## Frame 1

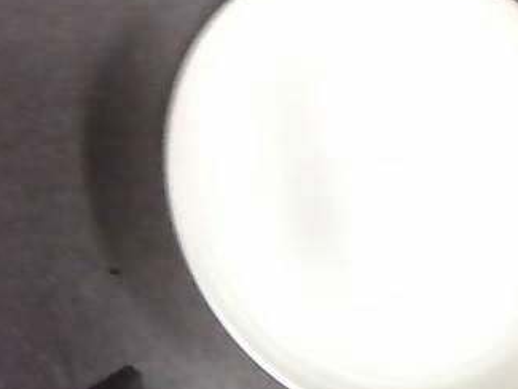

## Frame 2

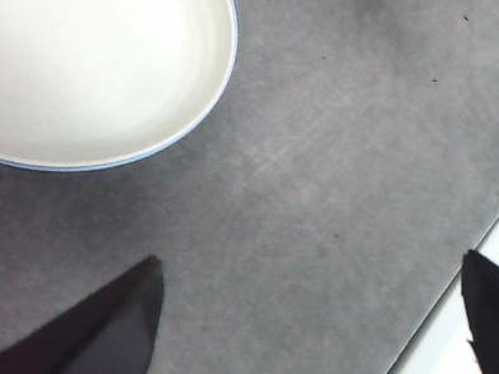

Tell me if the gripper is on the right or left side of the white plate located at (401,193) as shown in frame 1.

left

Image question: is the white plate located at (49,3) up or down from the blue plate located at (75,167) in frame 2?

up

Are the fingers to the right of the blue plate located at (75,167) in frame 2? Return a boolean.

True

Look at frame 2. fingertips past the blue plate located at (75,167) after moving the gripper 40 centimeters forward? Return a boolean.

True

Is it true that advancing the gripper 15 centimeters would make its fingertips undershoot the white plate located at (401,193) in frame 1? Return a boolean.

True

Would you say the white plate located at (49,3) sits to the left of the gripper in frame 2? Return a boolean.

True

